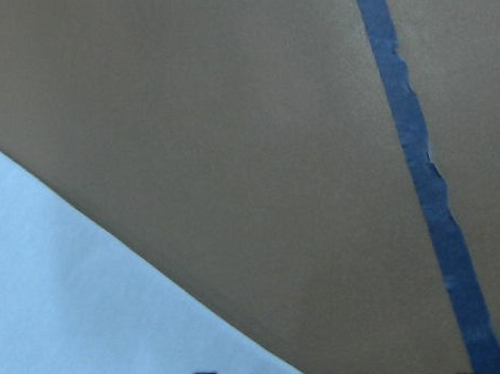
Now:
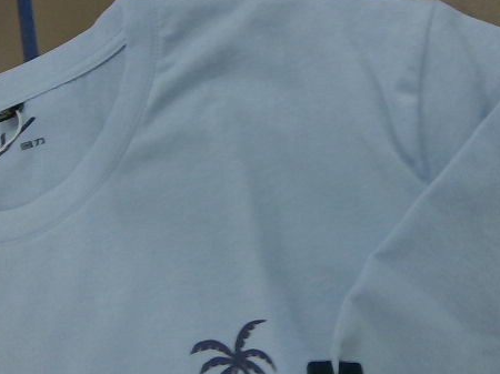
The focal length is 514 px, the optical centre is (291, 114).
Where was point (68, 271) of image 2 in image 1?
out of view
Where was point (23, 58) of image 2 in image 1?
out of view
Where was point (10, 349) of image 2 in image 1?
out of view
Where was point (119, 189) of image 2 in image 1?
out of view
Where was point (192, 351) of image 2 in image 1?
out of view
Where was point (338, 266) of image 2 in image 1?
out of view
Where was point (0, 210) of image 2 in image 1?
out of view
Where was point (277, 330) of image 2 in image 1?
out of view
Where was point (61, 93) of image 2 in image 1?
out of view
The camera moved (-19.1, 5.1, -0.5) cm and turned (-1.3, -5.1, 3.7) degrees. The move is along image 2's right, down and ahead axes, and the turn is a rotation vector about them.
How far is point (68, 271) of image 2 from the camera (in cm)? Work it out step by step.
Same point in image 1: out of view, so can't triangulate
Estimated depth ~ 25.9 cm
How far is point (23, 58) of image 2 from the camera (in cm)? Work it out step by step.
Same point in image 1: out of view, so can't triangulate
Estimated depth ~ 30.0 cm
